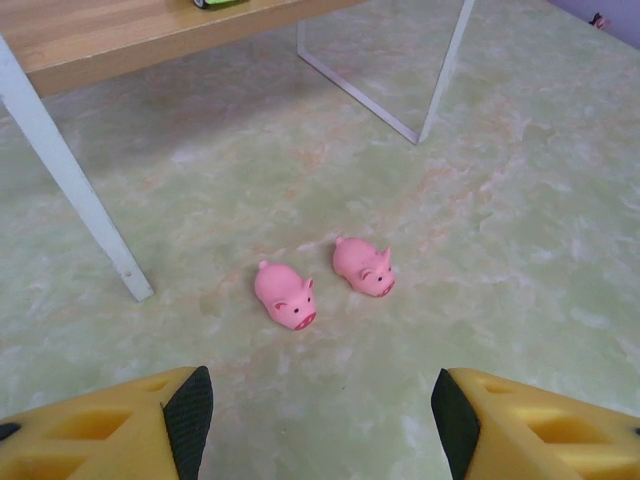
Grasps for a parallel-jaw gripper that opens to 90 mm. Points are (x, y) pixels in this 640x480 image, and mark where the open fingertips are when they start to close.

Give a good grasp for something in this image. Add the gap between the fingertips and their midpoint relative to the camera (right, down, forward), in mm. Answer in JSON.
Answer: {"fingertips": [[316, 251], [405, 293]], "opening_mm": 71, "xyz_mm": [29, 24, 284]}

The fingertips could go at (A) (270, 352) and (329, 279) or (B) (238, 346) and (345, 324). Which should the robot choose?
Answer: A

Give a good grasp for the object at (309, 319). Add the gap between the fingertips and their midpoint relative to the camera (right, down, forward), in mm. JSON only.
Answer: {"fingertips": [[255, 327], [308, 275]], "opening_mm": 53, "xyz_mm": [-25, 41, 267]}

